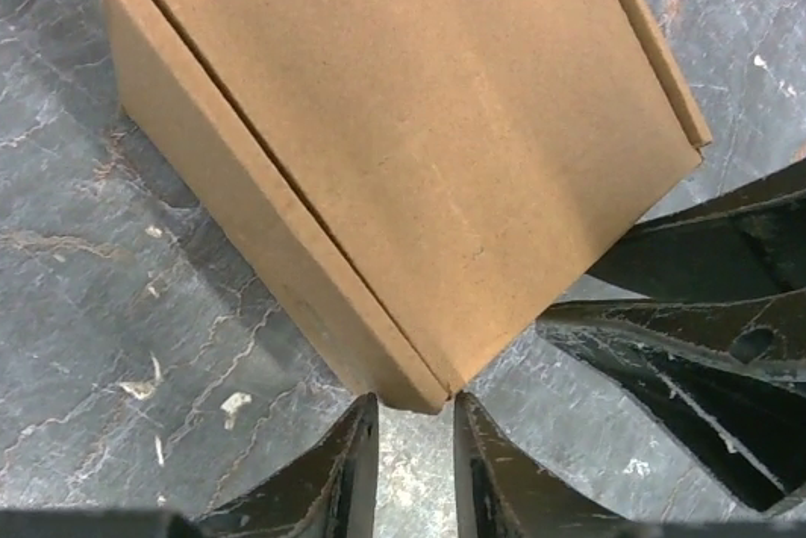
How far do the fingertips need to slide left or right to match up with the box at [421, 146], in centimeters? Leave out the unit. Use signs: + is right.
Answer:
0.2
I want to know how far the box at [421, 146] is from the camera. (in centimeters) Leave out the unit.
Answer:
12.6
